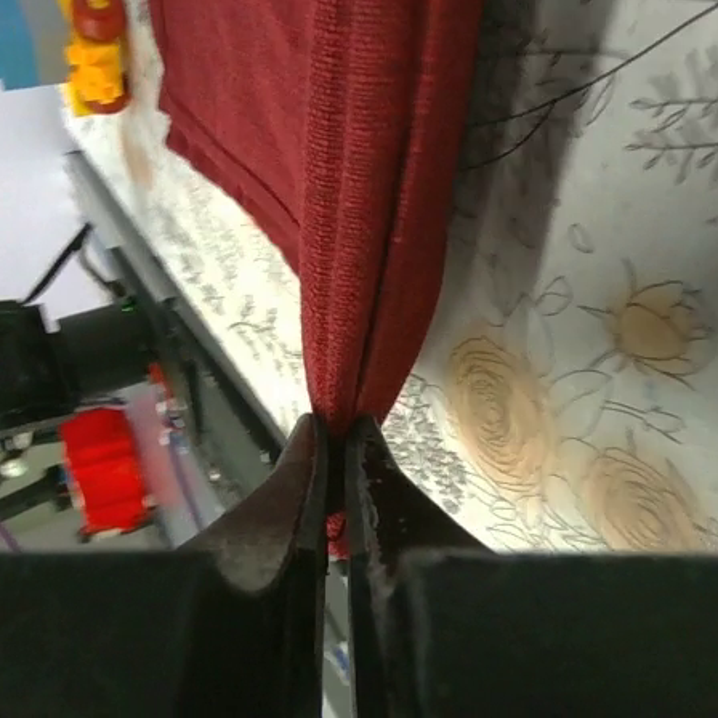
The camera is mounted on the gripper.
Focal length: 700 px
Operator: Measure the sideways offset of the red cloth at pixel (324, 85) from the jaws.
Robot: left by 0.1 inches
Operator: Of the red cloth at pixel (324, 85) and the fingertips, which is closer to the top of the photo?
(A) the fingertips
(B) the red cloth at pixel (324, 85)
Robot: B
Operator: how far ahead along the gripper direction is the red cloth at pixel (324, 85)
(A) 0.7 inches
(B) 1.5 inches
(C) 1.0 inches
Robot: B
